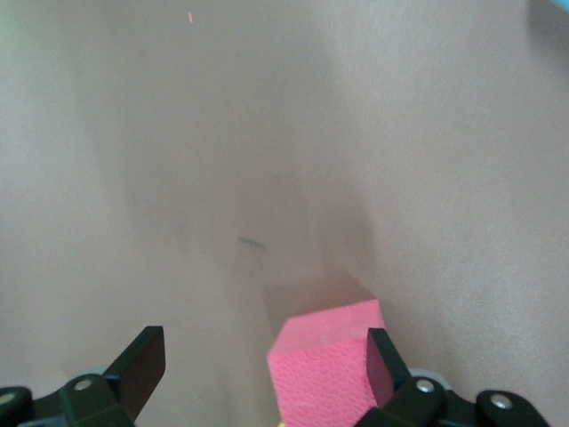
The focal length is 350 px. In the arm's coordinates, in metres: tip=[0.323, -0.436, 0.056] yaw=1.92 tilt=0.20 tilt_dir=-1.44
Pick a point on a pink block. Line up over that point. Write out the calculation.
Pink block: at (316, 355)
Going straight down, the gripper lands at: (291, 306)
Gap right in the image ≈ 0.023 m
Gap up in the image ≈ -0.004 m
Image right, in the arm's axes = (cos(yaw), sin(yaw)) = (cos(1.92), sin(1.92)) = (-0.342, 0.940)
Image up, in the arm's axes = (-sin(yaw), cos(yaw)) = (-0.940, -0.342)
Move = gap right * image right + gap up * image up = 0.023 * (-0.342, 0.940) + (-0.004) * (-0.940, -0.342) = (-0.004, 0.023) m
Goal = tip + move = (0.323, -0.436) + (-0.004, 0.023) = (0.319, -0.413) m
Length of the move = sqrt((-0.004)^2 + 0.023^2) = 0.023 m
Lined up before the move (within 0.02 m)? 0.023 >= 0.02, so no
